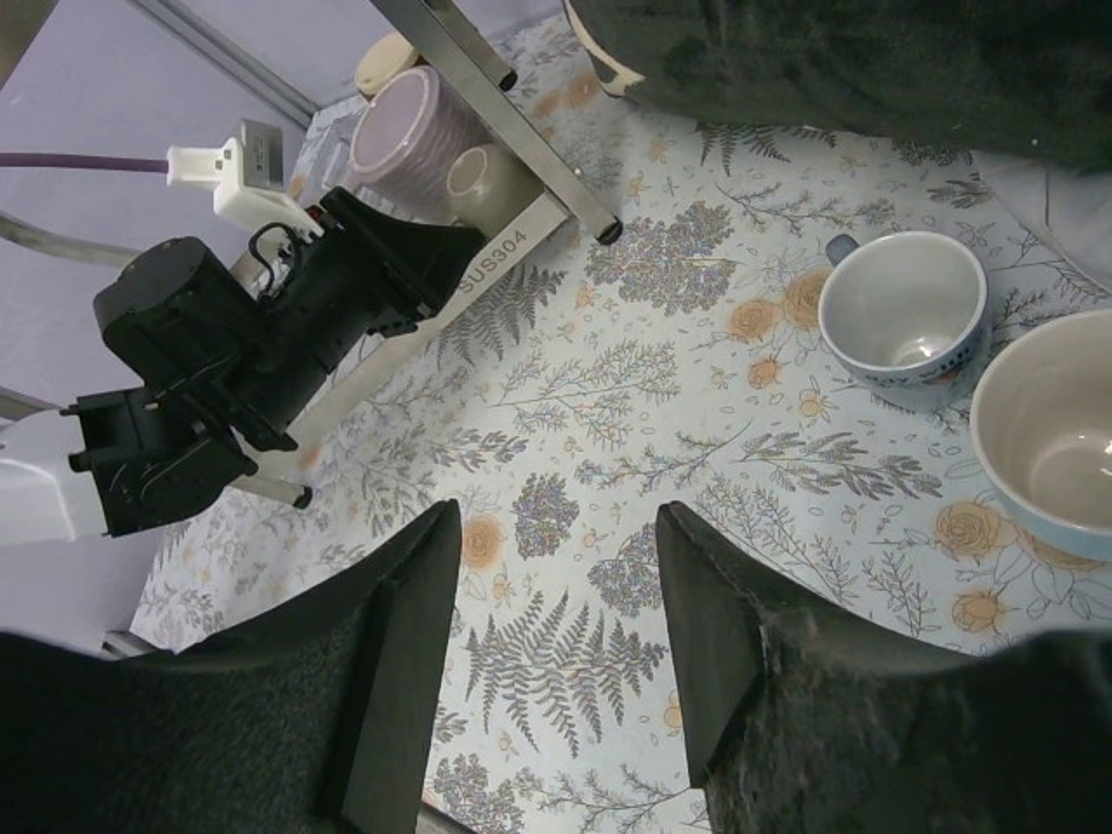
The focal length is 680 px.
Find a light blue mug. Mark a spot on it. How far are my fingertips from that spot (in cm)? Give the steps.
Where the fingertips would meet: at (559, 510), depth: about 14.9 cm
Light blue mug: at (906, 325), depth: about 35.0 cm
Forward = object depth - fingertip depth = 35.0 - 14.9 = 20.1 cm
Right of the fingertips: about 17.9 cm
Down from the fingertips: about -7.0 cm
Straight-line distance = sqrt(forward^2 + right^2 + down^2) = sqrt(20.1^2 + 17.9^2 + (-7.0)^2) = 27.8 cm
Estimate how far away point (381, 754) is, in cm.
8.5
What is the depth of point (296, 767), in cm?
6.1
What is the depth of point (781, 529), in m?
0.384
